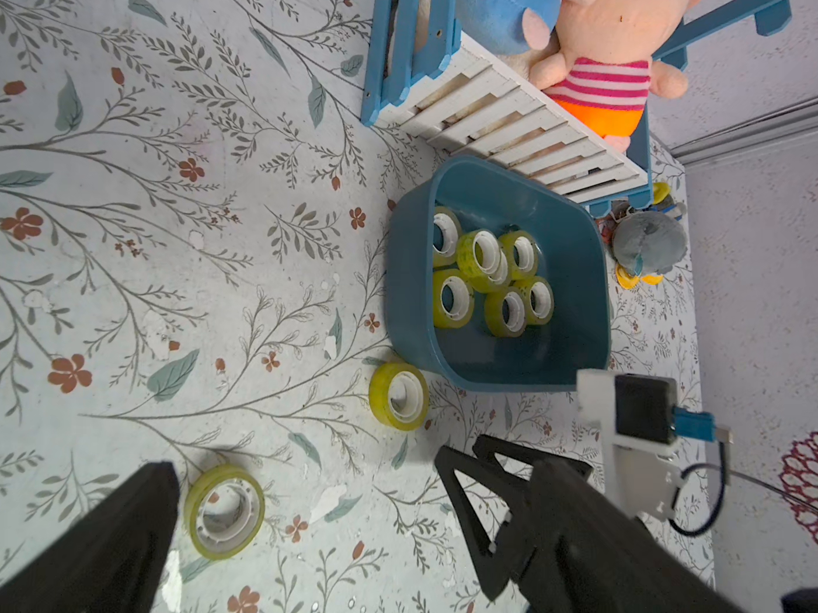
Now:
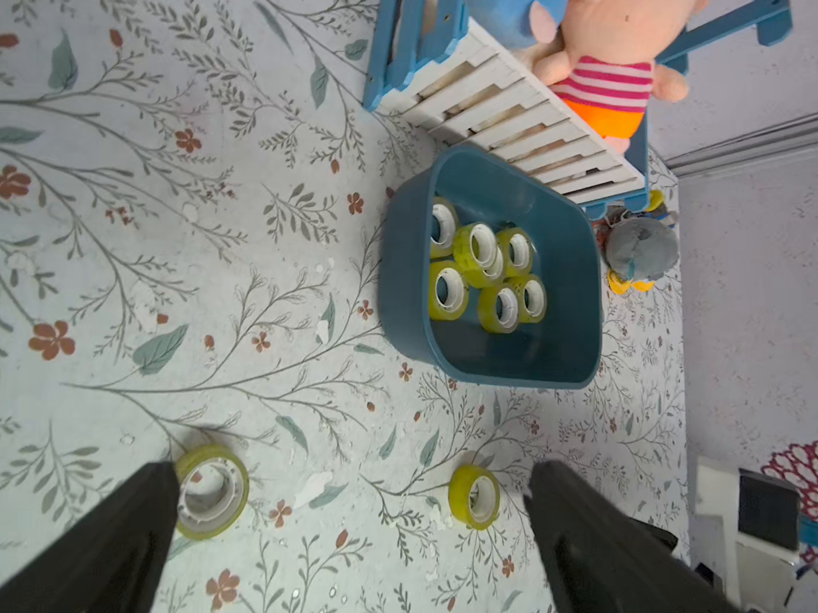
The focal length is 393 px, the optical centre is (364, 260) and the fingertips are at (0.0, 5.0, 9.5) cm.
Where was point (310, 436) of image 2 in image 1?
[323, 451]
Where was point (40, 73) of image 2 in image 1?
[47, 116]
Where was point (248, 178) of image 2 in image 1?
[251, 202]
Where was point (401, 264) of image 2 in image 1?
[405, 275]
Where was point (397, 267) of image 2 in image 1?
[401, 279]
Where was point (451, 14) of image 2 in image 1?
[443, 30]
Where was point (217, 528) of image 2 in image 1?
[235, 547]
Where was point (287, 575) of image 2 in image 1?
[306, 589]
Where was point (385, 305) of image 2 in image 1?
[391, 316]
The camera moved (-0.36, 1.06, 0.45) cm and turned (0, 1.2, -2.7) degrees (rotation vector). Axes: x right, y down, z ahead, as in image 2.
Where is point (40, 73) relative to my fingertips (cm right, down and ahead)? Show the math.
Match in image 1: (47, 116)
Lens distortion: small
Without the rotation = (47, 116) rotated by (0, -1.2, 2.7) degrees = (41, 98)
Shift in y = 98 − 73 = 25 px
Pixels from centre = 98 − 260 = -162 px
Depth = (focal length × move down − pixels from centre × move ahead) / shift = (393 × 1.06 − (-162) × 0.45) / 25 = (416.58 − (-72.9)) / 25 = 489.48 / 25 = 19.6 cm
Right of the camera ≈ -16.1 cm
Down from the camera ≈ -8.8 cm
Offset = (right, down, depth) − fingertips = (-16.1, -8.8, 19.6) − (0.0, 5.0, 9.5) = (-16.1, -13.8, 10.1) cm
Would the fingertips close on that exact spot? no
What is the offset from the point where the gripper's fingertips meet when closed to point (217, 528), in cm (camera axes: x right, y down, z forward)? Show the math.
Match in image 1: (235, 547)
Lens distortion: small, but non-square pixels can throw off triangulation
Depth ≈ 21.8 cm
Right of the camera ≈ -8.1 cm
Down from the camera ≈ 13.9 cm
Offset = (right, down, depth) − fingertips = (-8.1, 13.9, 21.8) − (0.0, 5.0, 9.5) = (-8.1, 8.9, 12.3) cm
Would the fingertips close on that exact spot? no
